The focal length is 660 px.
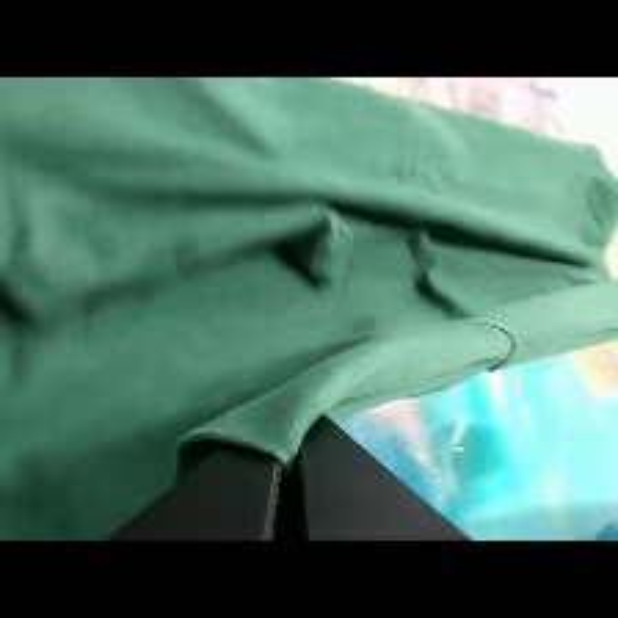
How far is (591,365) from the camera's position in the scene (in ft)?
2.14

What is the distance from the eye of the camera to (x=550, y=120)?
69.8cm

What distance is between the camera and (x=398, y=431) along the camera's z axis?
47.7 cm

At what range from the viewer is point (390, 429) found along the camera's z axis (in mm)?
473

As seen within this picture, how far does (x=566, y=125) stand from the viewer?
2.354 feet

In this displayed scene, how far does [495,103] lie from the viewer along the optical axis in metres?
0.64
